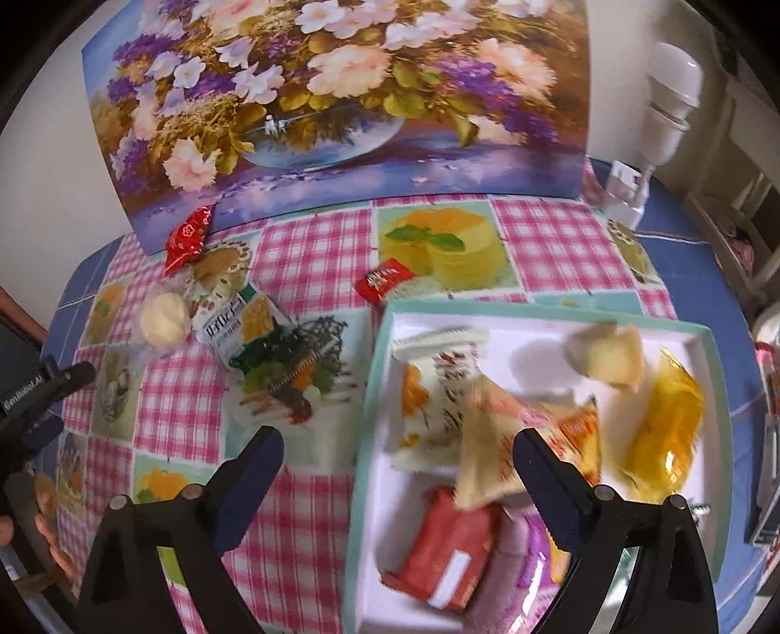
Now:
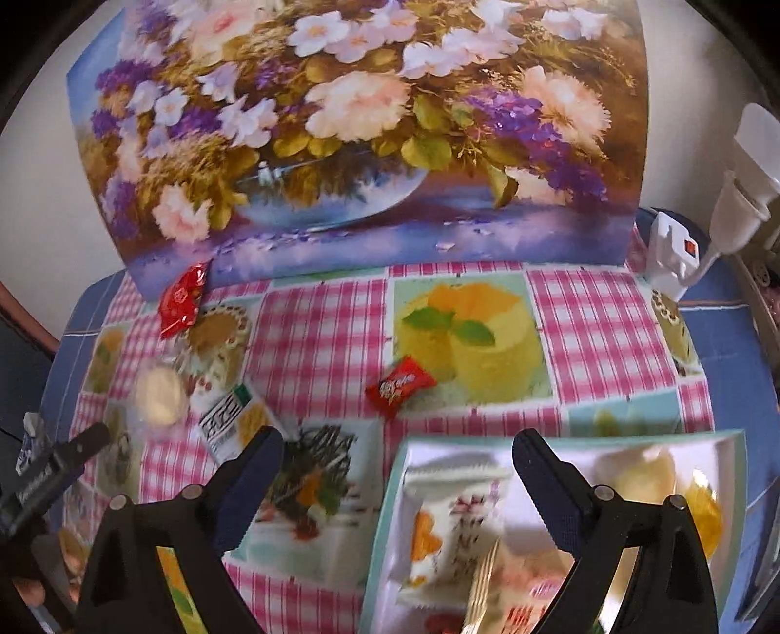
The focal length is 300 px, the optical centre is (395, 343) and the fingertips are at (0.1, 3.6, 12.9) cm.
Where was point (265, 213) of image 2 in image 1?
[269, 158]
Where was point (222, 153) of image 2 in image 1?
[234, 109]
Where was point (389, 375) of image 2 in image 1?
[375, 271]
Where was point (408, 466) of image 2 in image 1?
[394, 338]
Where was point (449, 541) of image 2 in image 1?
[437, 393]
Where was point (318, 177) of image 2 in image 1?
[315, 126]
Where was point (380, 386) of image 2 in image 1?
[368, 276]
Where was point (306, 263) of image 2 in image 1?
[302, 199]
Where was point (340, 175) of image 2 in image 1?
[333, 124]
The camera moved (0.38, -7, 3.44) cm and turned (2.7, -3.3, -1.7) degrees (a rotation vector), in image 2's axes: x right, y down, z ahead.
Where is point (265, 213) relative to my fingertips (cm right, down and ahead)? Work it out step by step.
In image 1: (269, 158)
Lens distortion: too large to triangulate
Depth ≈ 23.2 cm
Right of the camera ≈ -11.6 cm
Down from the camera ≈ -11.6 cm
Offset = (right, down, depth) − fingertips = (-11.6, -11.6, 23.2) − (0.1, 3.6, 12.9) = (-11.7, -15.2, 10.3) cm
Between the fingers? no
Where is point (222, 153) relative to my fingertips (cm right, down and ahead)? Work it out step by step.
In image 1: (234, 109)
Lens distortion: too large to triangulate
Depth ≈ 18.7 cm
Right of the camera ≈ -14.8 cm
Down from the camera ≈ -16.3 cm
Offset = (right, down, depth) − fingertips = (-14.8, -16.3, 18.7) − (0.1, 3.6, 12.9) = (-14.9, -19.9, 5.8) cm
Between the fingers? no
